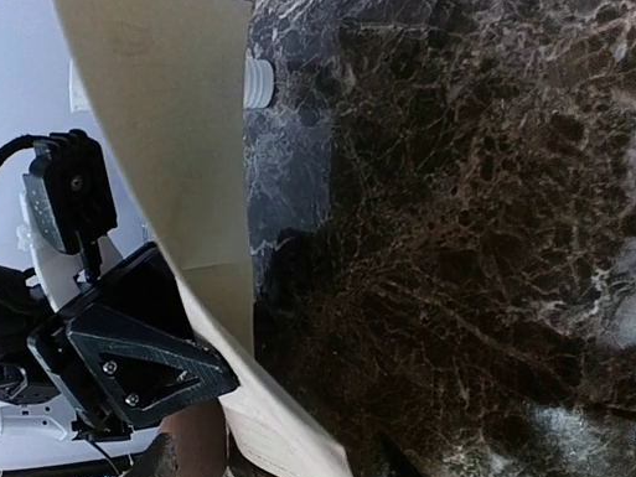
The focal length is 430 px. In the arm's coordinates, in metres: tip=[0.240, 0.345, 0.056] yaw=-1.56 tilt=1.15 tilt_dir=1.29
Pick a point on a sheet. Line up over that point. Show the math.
Sheet: pixel (159, 47)
Where the gripper would land: (422, 400)
Offset right in the image ≈ -0.054 m
Offset up in the image ≈ 0.104 m
Image right, in the arm's axes = (cos(yaw), sin(yaw)) = (cos(-1.56), sin(-1.56)) = (0.011, -1.000)
Image up, in the arm's axes = (-sin(yaw), cos(yaw)) = (1.000, 0.011)
Move = offset right × image right + offset up × image up = -0.054 × (0.011, -1.000) + 0.104 × (1.000, 0.011) = (0.103, 0.055) m
New position = tip + move = (0.240, 0.345) + (0.103, 0.055) = (0.343, 0.400) m
Distance to move = √(0.103² + 0.055²) = 0.117 m
Lined up to begin with (within 0.02 m)? 0.117 ≥ 0.02, so no
